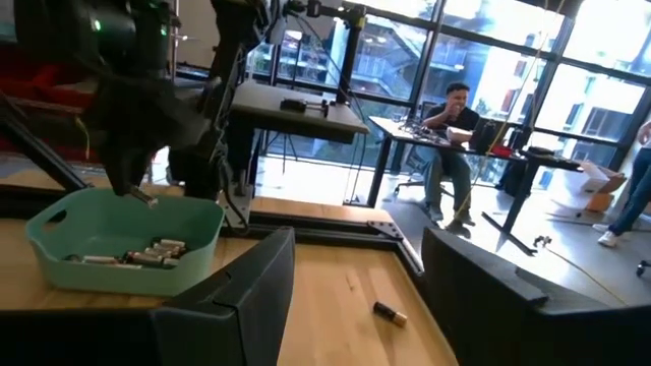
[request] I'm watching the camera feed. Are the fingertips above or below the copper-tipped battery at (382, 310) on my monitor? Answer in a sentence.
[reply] In the image, the fingertips are above the copper-tipped battery at (382, 310).
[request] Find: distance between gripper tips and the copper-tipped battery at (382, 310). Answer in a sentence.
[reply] Measured from the fingertips, the copper-tipped battery at (382, 310) is 38.7 centimetres away.
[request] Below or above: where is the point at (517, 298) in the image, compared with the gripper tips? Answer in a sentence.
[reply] In the image, the point at (517, 298) is below the gripper tips.
